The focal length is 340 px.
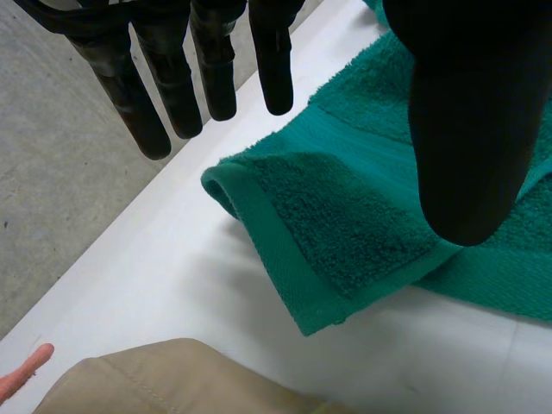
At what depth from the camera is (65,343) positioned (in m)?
0.313

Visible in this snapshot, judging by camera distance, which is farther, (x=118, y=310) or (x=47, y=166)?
(x=47, y=166)

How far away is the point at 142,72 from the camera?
0.553 meters

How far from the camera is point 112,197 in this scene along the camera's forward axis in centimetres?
53.4

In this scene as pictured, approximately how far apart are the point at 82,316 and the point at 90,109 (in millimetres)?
327

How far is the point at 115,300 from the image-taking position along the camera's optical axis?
1.016ft

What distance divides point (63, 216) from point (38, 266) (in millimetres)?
78

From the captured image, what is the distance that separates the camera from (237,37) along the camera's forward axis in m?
0.662

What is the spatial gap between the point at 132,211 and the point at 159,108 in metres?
0.191

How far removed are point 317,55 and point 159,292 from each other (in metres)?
0.363

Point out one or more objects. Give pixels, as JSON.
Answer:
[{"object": "tan cloth", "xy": [172, 379]}]

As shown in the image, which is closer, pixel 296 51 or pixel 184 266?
pixel 184 266

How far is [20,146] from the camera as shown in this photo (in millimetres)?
459

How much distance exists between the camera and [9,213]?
45.5 centimetres

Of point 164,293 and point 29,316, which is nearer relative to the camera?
point 164,293

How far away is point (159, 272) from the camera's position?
0.291 m

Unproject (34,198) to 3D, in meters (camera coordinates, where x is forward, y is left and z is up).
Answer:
(0.471, 0.340, 0.016)

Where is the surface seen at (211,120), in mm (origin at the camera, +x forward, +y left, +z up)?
(605, 116, 160)
